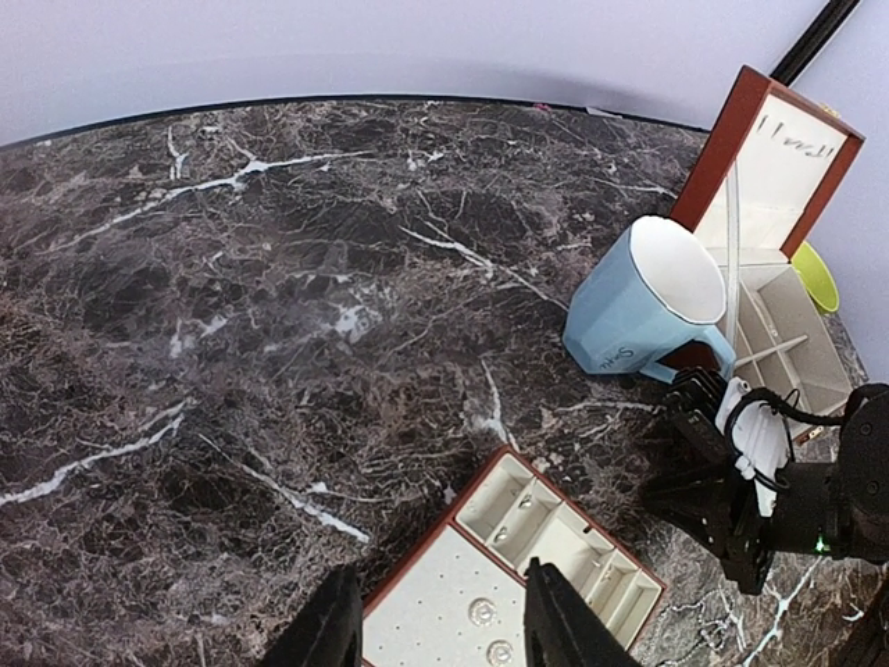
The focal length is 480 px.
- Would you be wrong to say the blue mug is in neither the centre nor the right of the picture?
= yes
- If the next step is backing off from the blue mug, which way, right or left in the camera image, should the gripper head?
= left
